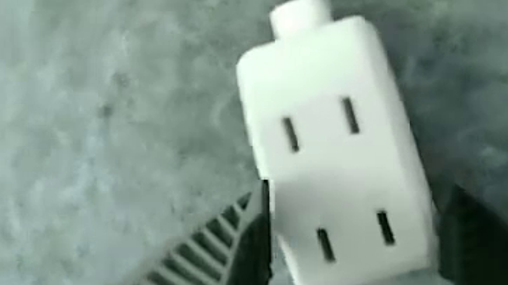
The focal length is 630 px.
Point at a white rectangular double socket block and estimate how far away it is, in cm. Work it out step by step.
Position in the image: (331, 139)
Edge pixels: (292, 0), (372, 282)
Size in pixels = √((372 - 292)² + (282 - 0)²) = 293 px
Physical size ≈ 5.4 cm
Depth = focal length × physical size / size in pixels = 630 × 5.4 / 293 = 11.6 cm
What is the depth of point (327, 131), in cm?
11.2
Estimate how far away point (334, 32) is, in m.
0.12
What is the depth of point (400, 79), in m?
0.14
